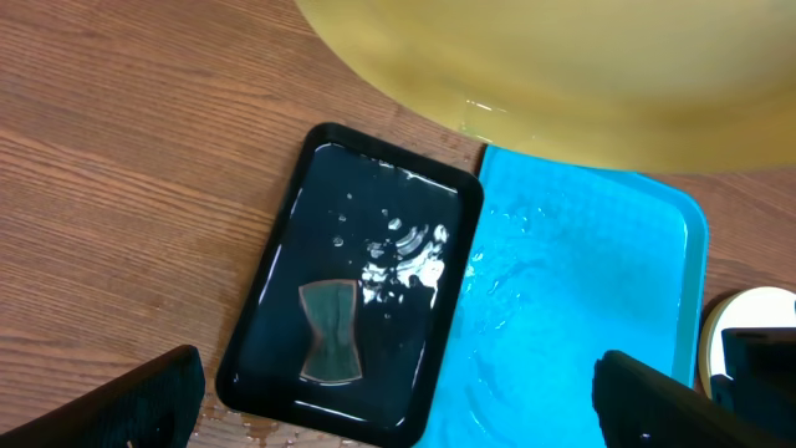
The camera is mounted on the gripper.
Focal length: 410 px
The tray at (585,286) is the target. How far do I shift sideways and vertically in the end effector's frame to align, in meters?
Move 0.211m to the right and 0.193m down.
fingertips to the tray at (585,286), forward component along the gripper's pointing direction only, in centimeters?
Roughly 31.1cm ahead of the tips.
